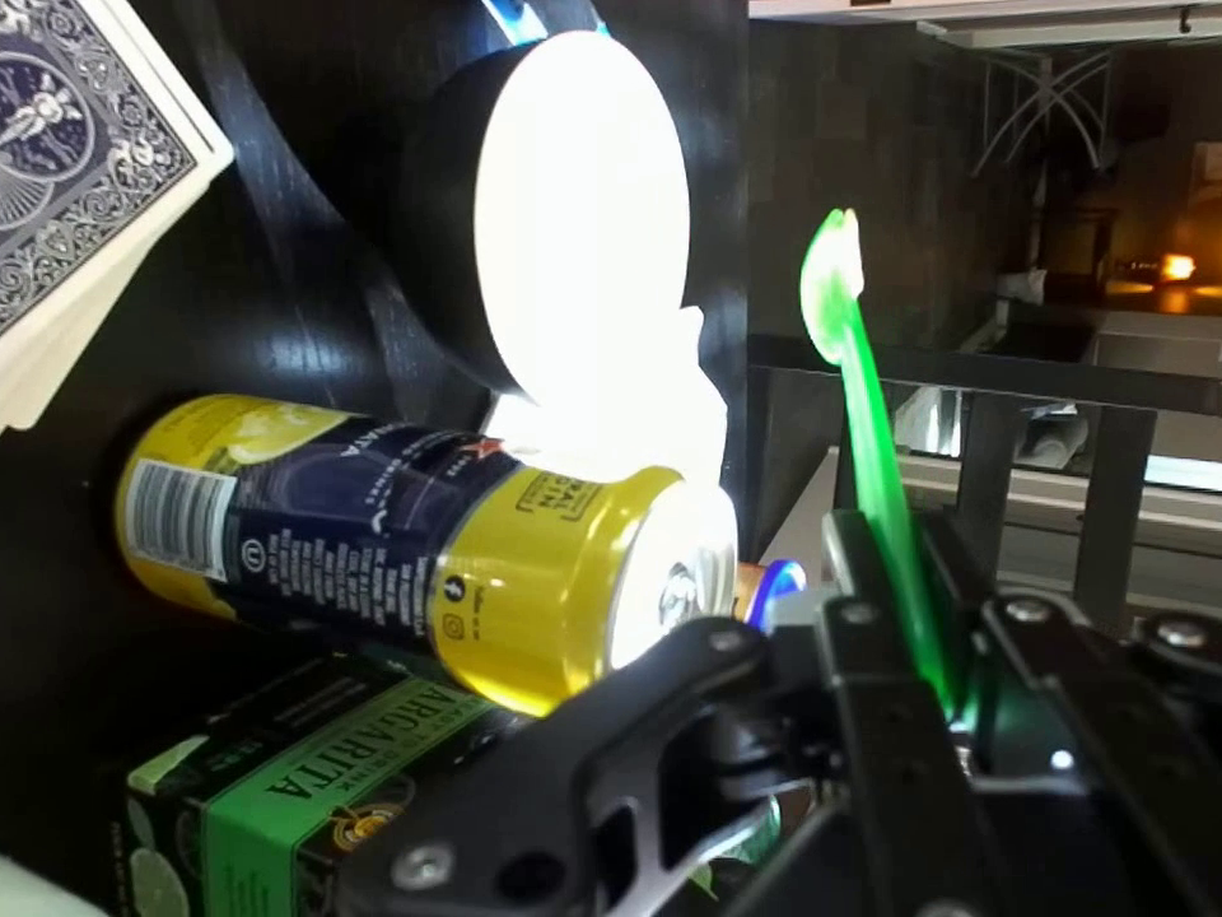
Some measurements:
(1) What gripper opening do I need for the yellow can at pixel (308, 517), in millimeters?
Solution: Around 48 millimeters across.
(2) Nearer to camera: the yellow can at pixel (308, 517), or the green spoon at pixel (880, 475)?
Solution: The green spoon, it seems.
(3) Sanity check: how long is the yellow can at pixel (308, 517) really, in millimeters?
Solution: Approximately 148 millimeters.
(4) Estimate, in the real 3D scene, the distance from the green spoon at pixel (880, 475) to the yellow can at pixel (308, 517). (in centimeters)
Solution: roughly 12.3 centimeters
